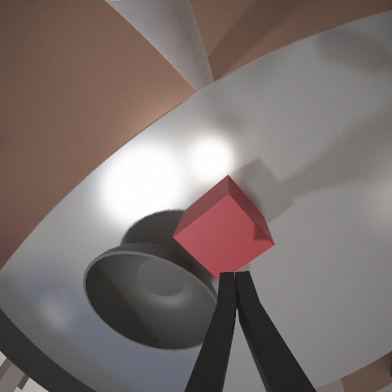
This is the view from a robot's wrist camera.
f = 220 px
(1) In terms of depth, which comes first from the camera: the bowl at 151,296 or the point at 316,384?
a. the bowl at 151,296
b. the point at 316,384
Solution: a.
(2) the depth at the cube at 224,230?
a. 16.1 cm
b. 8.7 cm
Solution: a.
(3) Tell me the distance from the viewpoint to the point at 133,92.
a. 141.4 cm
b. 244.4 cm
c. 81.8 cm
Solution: c.
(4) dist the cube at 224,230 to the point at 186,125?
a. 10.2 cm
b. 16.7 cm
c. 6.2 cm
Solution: a.
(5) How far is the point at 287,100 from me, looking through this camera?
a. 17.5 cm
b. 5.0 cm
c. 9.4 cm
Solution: a.
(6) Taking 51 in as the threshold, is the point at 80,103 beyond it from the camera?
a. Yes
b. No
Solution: b.
